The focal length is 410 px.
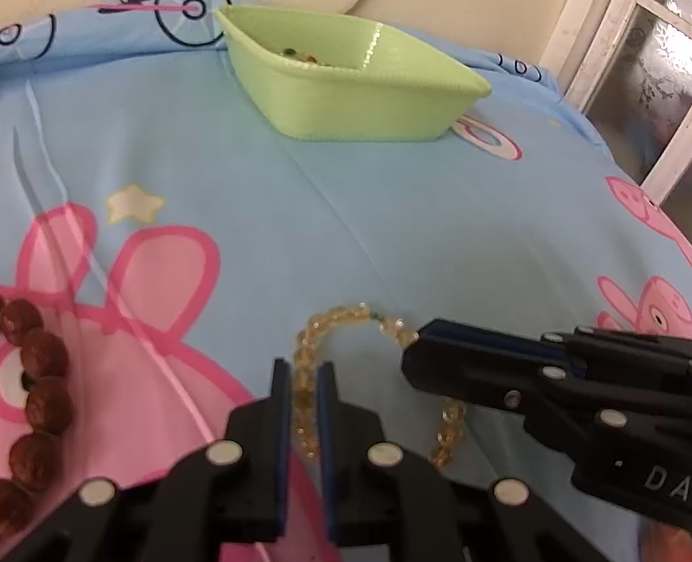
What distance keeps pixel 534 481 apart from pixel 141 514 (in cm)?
13.5

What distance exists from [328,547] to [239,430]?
4.9 cm

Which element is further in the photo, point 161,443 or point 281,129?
point 281,129

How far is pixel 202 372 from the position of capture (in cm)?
12.6

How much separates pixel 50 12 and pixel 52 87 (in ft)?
0.314

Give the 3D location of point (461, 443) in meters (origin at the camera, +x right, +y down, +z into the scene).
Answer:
(0.043, 0.058, 0.135)

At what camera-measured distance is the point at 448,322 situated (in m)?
0.136

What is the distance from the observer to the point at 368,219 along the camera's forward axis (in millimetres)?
203

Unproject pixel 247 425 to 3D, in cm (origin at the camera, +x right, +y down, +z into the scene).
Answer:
(-2.3, 3.4, 9.1)

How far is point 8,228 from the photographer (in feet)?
0.438

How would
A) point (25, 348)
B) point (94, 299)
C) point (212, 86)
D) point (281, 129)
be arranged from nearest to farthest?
1. point (25, 348)
2. point (94, 299)
3. point (281, 129)
4. point (212, 86)

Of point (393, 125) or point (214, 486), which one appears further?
point (393, 125)

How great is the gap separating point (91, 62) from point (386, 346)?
0.304 meters

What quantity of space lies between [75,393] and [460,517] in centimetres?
11.5

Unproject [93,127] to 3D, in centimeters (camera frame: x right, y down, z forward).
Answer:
(-14.4, -9.1, 19.3)

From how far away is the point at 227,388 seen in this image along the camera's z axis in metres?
0.125

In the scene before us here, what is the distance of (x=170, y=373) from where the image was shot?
0.121 m

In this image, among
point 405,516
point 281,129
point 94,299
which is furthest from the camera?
point 281,129

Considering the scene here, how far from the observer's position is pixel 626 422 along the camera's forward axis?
0.242 ft

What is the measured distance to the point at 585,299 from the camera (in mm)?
215

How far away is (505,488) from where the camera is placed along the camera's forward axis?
0.071 metres

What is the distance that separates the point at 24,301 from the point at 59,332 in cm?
1.7

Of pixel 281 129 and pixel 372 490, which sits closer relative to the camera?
pixel 372 490
